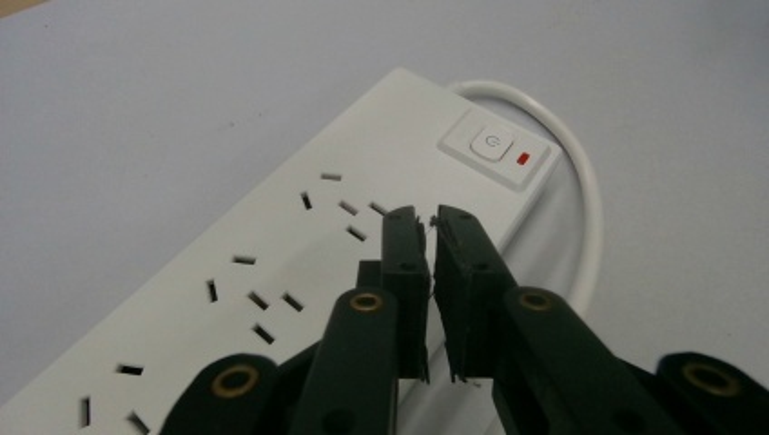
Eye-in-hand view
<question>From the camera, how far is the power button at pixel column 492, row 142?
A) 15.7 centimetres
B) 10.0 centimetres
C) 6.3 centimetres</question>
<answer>A</answer>
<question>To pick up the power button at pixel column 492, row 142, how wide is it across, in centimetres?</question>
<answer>1.3 centimetres</answer>
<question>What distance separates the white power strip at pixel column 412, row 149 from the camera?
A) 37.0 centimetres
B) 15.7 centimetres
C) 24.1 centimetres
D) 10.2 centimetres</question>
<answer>B</answer>
